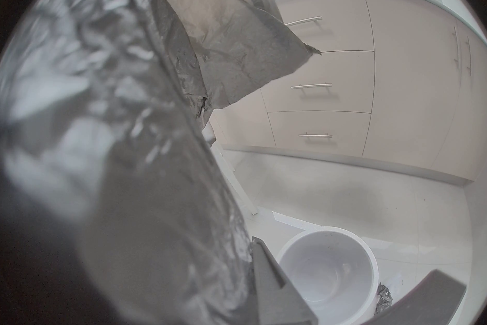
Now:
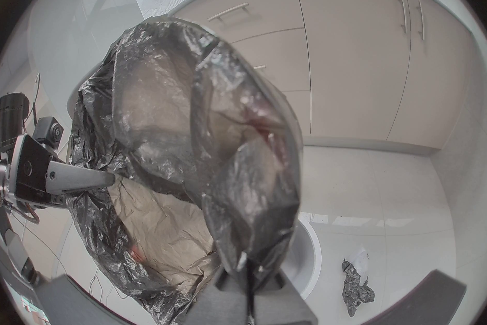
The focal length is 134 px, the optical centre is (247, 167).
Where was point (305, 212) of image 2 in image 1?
[354, 234]
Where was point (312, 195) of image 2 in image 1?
[359, 218]
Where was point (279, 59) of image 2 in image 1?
[346, 79]
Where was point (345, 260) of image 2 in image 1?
[381, 284]
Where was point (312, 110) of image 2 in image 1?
[370, 133]
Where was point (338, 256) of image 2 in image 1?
[376, 280]
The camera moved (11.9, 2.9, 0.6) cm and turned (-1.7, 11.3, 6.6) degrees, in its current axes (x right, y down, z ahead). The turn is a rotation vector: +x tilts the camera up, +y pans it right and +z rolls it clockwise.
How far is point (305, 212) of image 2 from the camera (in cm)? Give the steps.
Same point in image 1: (354, 234)
Lens distortion: too large to triangulate
Depth ≈ 49.0 cm
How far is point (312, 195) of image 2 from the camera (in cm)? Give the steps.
Same point in image 1: (359, 218)
Lens distortion: too large to triangulate
Depth ≈ 52.6 cm
